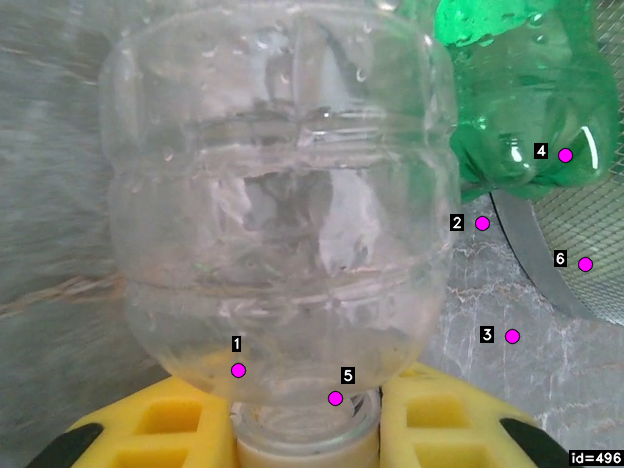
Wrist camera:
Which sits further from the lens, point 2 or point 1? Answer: point 2
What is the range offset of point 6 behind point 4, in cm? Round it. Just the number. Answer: 5
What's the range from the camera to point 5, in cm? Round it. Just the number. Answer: 6
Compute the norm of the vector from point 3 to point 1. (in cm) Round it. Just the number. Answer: 16
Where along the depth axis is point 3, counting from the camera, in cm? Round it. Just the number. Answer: 18
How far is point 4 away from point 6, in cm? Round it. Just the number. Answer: 7
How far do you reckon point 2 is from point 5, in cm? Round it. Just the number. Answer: 13
